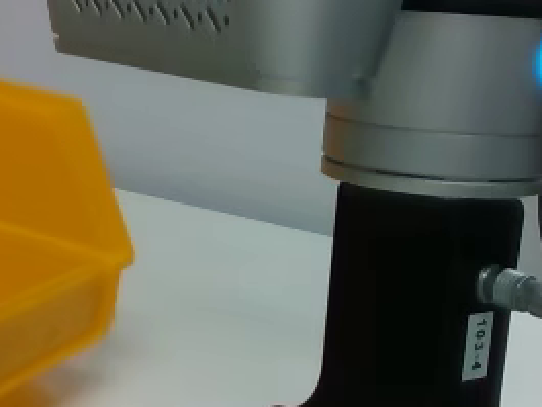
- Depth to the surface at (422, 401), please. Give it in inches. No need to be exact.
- 11 in
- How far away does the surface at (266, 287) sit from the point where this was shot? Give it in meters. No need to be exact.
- 0.72 m
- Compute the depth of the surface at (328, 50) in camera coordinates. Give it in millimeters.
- 246 mm
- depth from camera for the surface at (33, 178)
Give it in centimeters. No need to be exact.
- 53 cm
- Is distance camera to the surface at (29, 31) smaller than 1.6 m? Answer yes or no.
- yes
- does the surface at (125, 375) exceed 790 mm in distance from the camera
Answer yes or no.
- no
